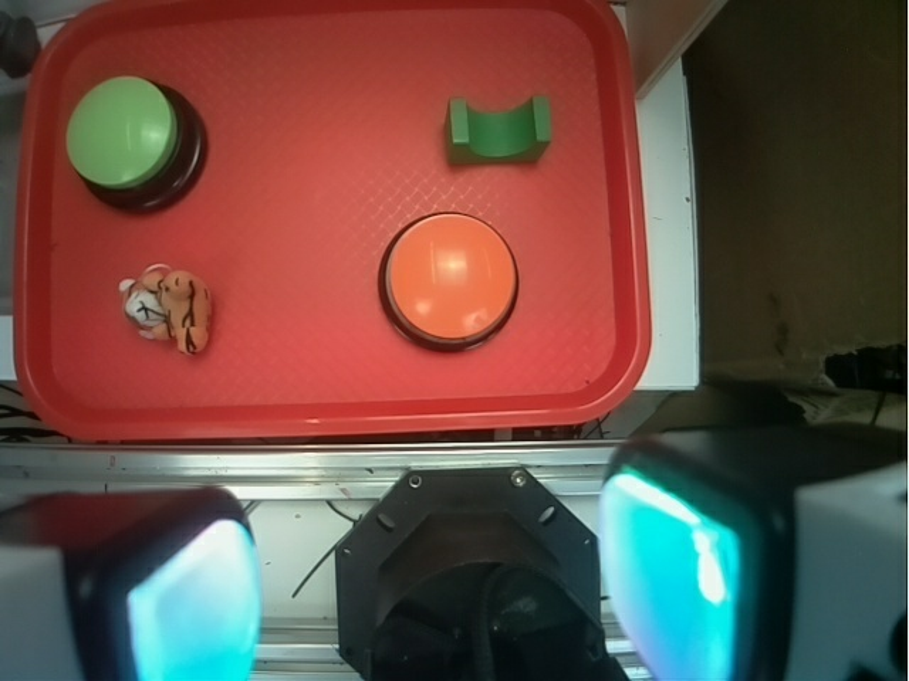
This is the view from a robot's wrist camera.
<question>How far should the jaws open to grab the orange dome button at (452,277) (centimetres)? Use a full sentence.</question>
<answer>The real-world width of the orange dome button at (452,277) is close to 8.7 cm.</answer>
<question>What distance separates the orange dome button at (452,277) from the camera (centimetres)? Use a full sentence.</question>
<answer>The orange dome button at (452,277) lies at roughly 29.9 cm from the camera.</answer>
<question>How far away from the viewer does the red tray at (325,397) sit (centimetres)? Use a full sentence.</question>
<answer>The z-distance from the camera to the red tray at (325,397) is 31.7 cm.</answer>
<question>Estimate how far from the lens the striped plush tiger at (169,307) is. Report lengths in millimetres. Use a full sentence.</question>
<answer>In camera coordinates, the striped plush tiger at (169,307) has a depth of 298 mm.</answer>
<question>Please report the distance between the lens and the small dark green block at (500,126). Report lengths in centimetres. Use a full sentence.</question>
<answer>The small dark green block at (500,126) lies at roughly 30.9 cm from the camera.</answer>
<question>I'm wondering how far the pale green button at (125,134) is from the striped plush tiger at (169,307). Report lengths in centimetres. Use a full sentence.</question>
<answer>Between the striped plush tiger at (169,307) and the pale green button at (125,134), the distance is 11.2 cm.</answer>
